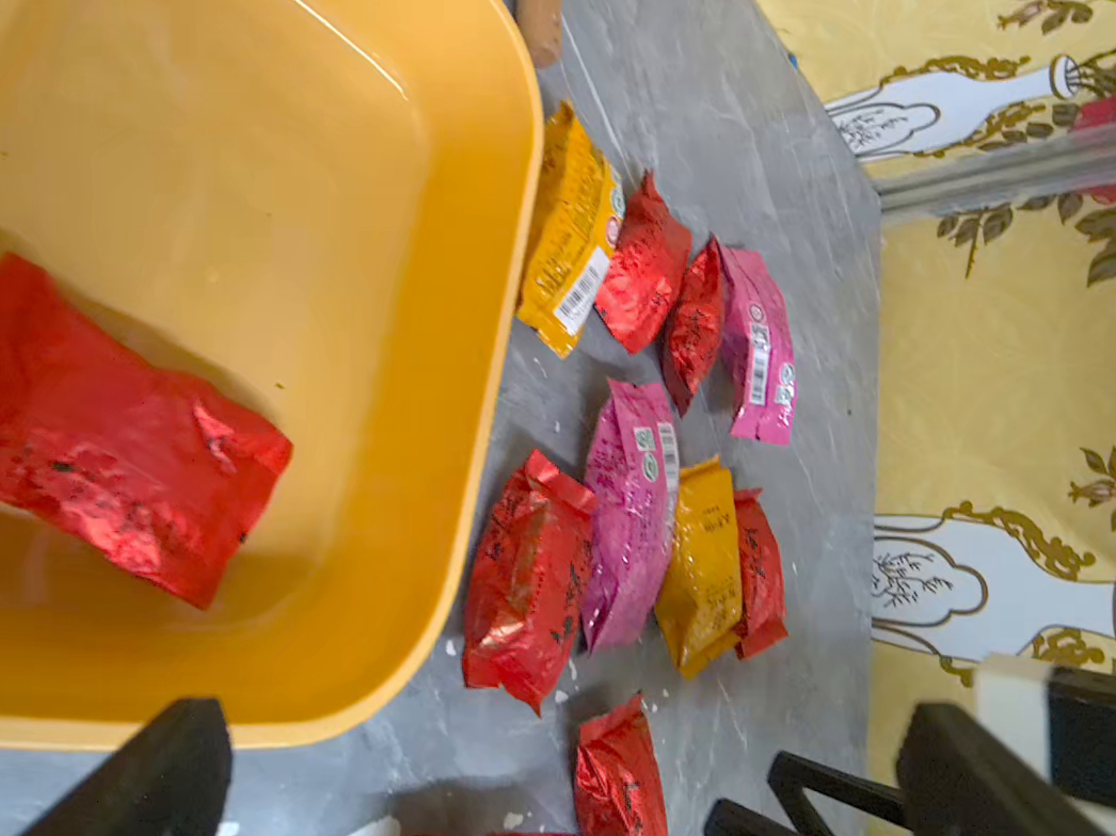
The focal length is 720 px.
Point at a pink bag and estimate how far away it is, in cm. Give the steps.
Position in the image: (635, 455)
Edge pixels: (628, 643), (634, 386)
Apparent size = sqrt((634 - 628)**2 + (643 - 386)**2) = 257 px
True size ~ 13.2 cm
Distance = focal length * true size / apparent size = 720 * 13.2 / 257 = 37.0 cm
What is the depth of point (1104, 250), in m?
0.734
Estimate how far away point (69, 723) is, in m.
0.151
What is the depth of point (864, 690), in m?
0.661
